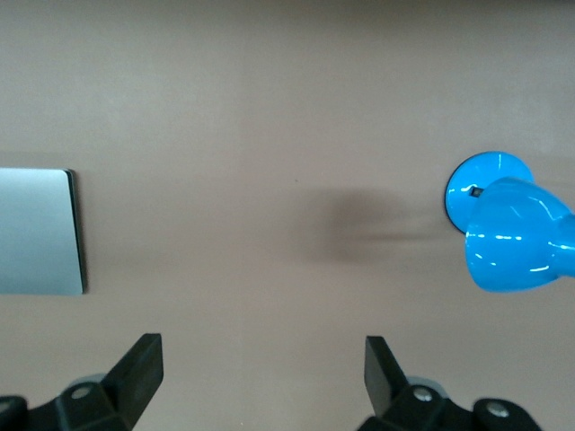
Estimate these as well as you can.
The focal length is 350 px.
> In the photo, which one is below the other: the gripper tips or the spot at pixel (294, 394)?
the spot at pixel (294, 394)
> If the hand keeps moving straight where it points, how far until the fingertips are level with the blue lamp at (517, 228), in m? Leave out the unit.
0.152
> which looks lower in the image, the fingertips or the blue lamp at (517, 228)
the fingertips
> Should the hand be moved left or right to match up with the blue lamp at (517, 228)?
right
